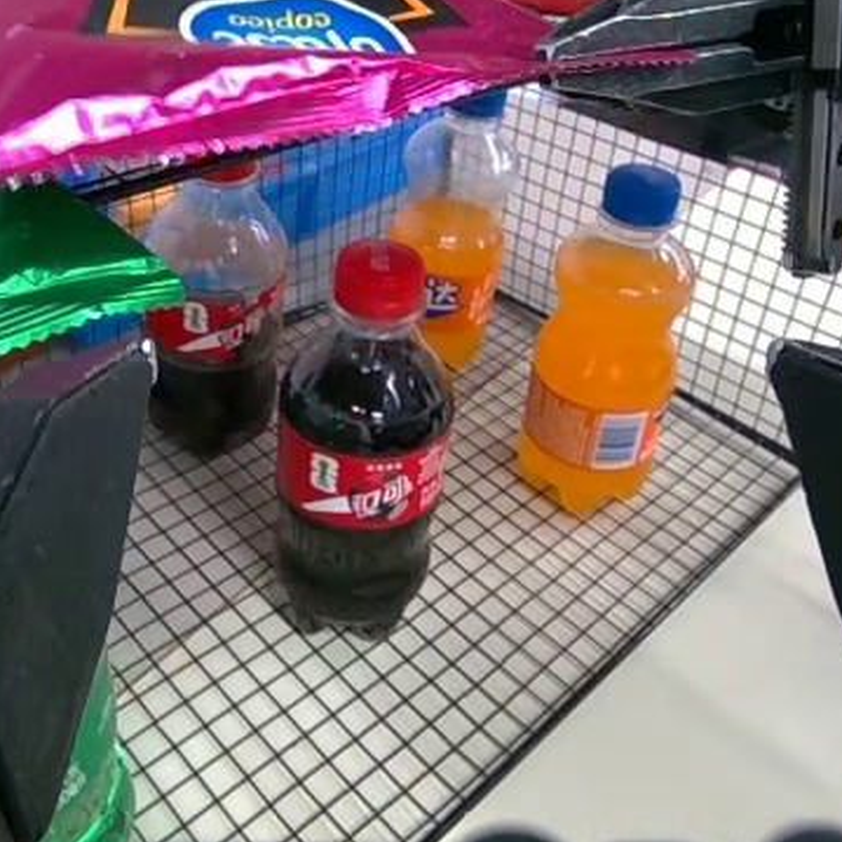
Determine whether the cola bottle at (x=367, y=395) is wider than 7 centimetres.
No.
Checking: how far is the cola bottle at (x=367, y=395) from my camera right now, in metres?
The camera is 0.298 metres from the cola bottle at (x=367, y=395).
